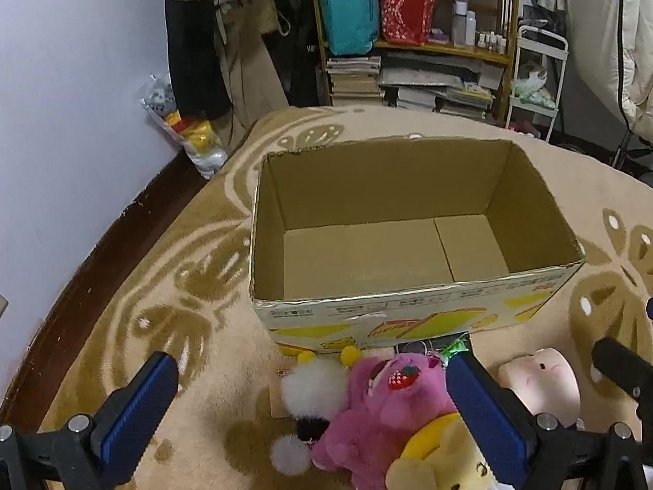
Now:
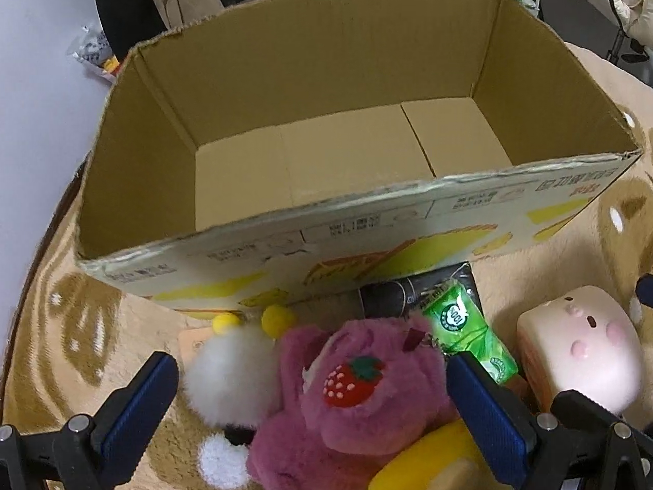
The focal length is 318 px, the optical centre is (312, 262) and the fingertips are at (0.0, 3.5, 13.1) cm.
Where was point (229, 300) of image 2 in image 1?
[317, 341]
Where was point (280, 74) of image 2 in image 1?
[356, 191]
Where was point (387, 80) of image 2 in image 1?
[426, 202]
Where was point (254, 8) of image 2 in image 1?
[350, 146]
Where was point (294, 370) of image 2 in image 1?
[362, 382]
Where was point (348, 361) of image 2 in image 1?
[401, 369]
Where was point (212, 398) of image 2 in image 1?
[306, 398]
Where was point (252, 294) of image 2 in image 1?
[333, 339]
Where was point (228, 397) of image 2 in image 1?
[318, 398]
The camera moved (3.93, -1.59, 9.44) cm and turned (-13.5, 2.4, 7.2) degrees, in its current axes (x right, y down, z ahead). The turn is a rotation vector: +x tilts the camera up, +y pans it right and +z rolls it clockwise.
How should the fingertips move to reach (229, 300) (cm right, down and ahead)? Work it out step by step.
Match in image 1: (317, 341)
Lens distortion: small
Corrected for the turn = (317, 341) rotated by (13.5, -2.4, -7.2) degrees = (309, 264)
Parallax in x = 309 - 229 = 80 px
Pixels from centre = 309 - 312 = -3 px
Depth = (focal length * move right - pixels from centre * move ahead) / parallax = (318 * 3.93 - (-3) * 9.44) / 80 = (1249.74 - (-28.32)) / 80 = 1278.06 / 80 = 16.0 cm
Right of the camera = (x - centre x) * depth / focal length = (229 - 312) * 16.0 / 318 = -4.2 cm
Down from the camera = (y - centre y) * depth / focal length = (300 - 262) * 16.0 / 318 = 1.9 cm
From the fingertips = (right, down, depth) - fingertips = (-4.2, 1.9, 16.0) - (0.0, 3.5, 13.1) = (-4.2, -1.6, 2.9) cm
Between the fingers? no
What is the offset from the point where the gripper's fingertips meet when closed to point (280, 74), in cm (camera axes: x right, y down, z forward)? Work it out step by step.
Match in image 1: (356, 191)
Lens distortion: too large to triangulate
Depth by eye ~ 18.4 cm
Right of the camera ~ -2.2 cm
Down from the camera ~ -12.5 cm
From the fingertips = (right, down, depth) - fingertips = (-2.2, -12.5, 18.4) - (0.0, 3.5, 13.1) = (-2.2, -16.0, 5.3) cm
Between the fingers? no
